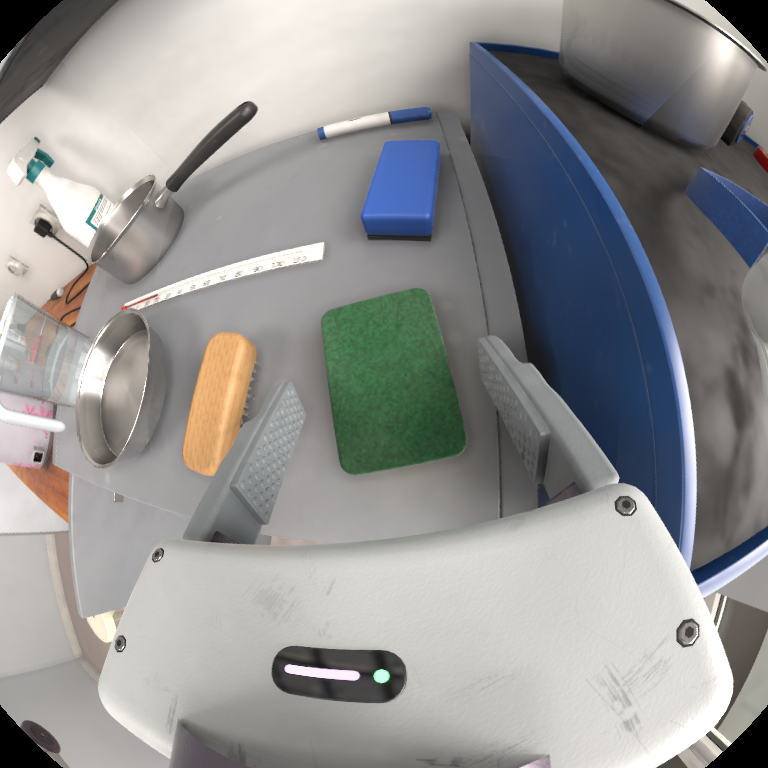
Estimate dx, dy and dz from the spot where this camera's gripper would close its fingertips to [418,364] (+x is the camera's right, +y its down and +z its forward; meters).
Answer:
(0.017, -0.007, 0.006)

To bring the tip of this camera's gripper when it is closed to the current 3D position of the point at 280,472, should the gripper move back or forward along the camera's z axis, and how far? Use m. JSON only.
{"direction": "back", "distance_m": 0.033}

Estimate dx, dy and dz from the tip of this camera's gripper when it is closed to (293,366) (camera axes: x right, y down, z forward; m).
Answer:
(-0.063, -0.009, 0.055)

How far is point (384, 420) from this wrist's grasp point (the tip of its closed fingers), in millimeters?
22

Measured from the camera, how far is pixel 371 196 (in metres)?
0.19

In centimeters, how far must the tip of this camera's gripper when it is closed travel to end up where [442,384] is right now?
2.8

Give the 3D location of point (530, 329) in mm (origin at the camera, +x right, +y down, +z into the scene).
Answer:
(117, -44, 220)

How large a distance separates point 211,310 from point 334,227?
130 millimetres

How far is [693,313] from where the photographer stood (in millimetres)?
76

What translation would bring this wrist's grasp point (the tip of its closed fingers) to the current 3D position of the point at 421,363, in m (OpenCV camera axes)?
(0.018, -0.007, 0.006)

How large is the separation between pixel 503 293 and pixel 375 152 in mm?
212

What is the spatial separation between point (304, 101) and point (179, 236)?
235mm

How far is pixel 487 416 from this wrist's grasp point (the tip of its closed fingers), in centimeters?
6.9

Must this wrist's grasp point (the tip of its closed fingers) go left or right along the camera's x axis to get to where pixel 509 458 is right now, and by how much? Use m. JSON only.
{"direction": "right", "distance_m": 0.072}

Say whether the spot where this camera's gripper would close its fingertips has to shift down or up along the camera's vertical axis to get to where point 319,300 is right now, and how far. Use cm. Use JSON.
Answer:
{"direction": "up", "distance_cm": 5.8}

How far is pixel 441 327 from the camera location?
0.19m

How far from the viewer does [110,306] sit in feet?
0.93

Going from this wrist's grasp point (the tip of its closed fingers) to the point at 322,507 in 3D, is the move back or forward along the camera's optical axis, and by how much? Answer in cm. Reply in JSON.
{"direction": "forward", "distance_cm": 2.8}

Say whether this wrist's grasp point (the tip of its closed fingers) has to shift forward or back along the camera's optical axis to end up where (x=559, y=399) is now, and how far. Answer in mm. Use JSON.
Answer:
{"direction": "back", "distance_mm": 65}

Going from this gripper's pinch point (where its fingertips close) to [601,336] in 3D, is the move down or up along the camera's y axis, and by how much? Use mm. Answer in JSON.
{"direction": "up", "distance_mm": 18}
